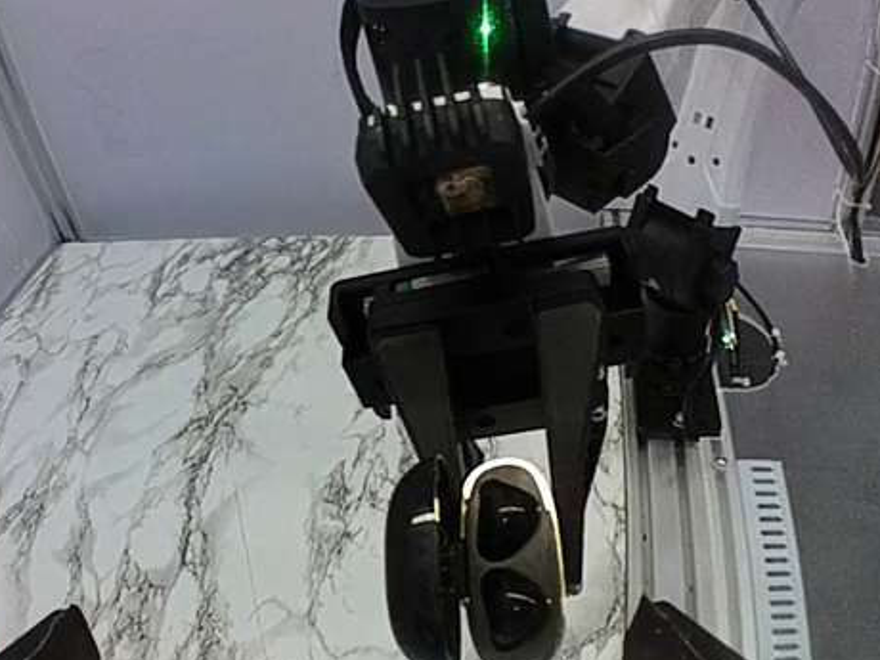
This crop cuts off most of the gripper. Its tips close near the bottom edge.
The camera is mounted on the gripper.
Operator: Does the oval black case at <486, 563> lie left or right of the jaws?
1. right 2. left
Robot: 1. right
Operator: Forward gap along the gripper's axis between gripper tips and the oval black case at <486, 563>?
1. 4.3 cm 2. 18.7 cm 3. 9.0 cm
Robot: 1. 4.3 cm
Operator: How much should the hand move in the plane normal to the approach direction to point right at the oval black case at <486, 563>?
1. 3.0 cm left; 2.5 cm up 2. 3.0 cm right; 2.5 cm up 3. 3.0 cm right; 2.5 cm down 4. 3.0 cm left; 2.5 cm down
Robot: 3. 3.0 cm right; 2.5 cm down
